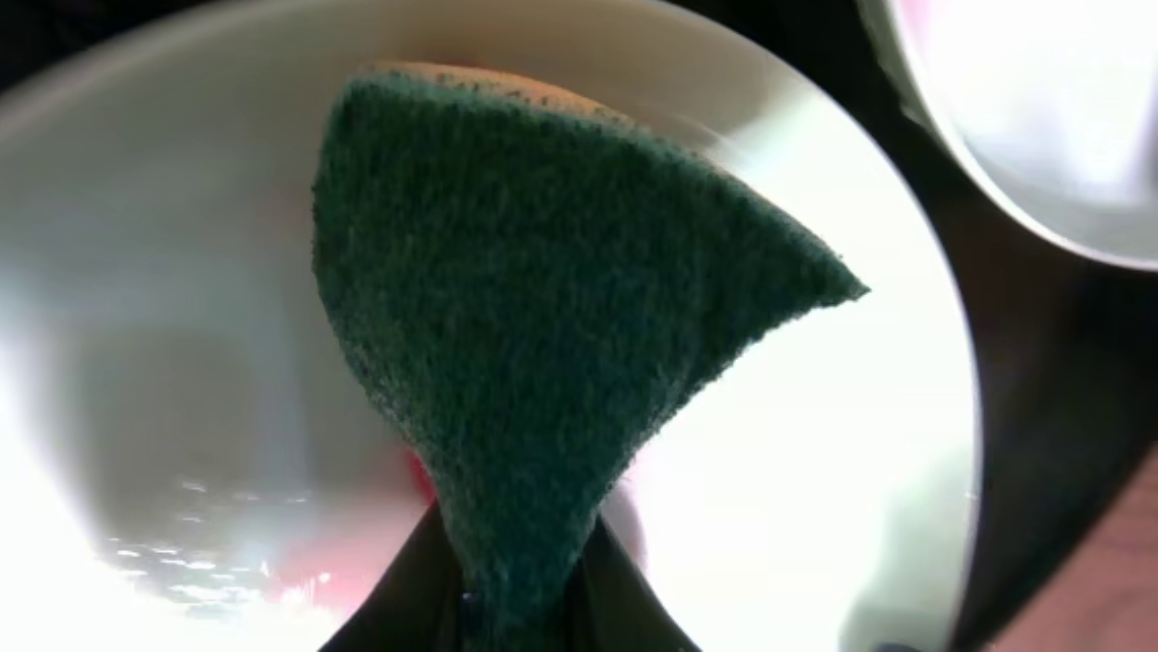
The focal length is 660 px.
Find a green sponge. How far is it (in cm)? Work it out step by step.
Pixel: (559, 269)
Endpoints: (325, 141), (646, 440)
Span in the image = √((646 - 325)² + (440 - 141)²) = 439 px
Actual span ≈ 5.0 cm
Distance from the camera = focal length · actual span / span in the image = 660 · 5.0 / 439 = 7.5 cm
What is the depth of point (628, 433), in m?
0.07
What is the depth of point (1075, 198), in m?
0.14
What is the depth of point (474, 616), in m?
0.07
